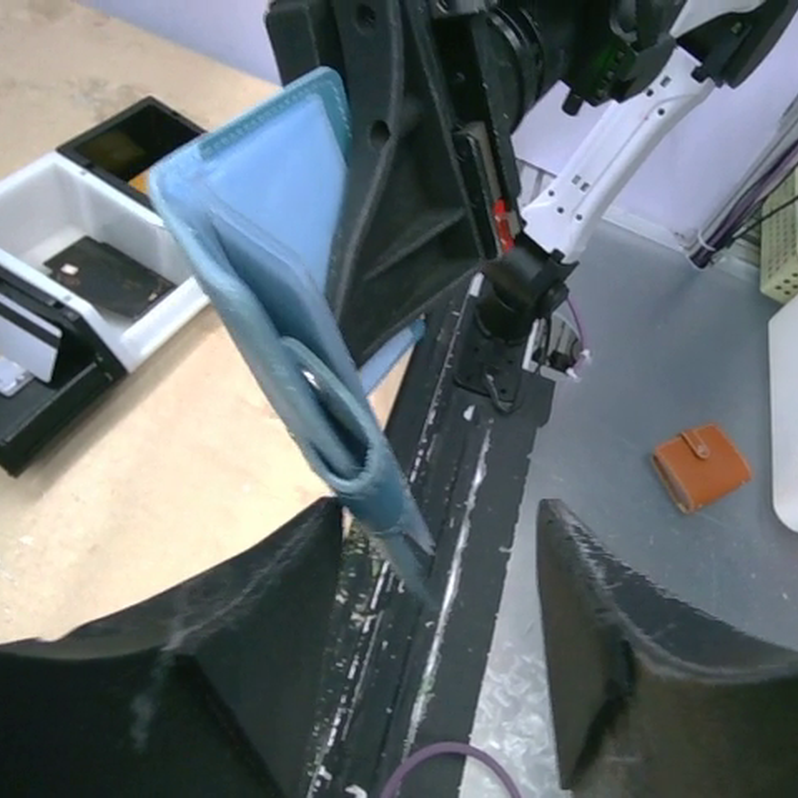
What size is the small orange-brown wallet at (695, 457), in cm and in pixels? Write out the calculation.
True size: about 8.2 cm
Edges: (680, 432), (720, 498)
Size in the image = sqrt((720 - 680)^2 + (498 - 432)^2) = 77 px
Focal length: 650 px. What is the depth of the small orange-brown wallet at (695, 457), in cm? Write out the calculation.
Depth = focal length * true size / size in the image = 650 * 8.2 / 77 = 69.2 cm
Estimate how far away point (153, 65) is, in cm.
78.1
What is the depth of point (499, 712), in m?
0.54
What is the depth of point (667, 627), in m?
0.08
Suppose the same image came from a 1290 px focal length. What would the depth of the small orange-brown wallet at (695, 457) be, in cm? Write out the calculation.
Depth = focal length * true size / size in the image = 1290 * 8.2 / 77 = 137.4 cm
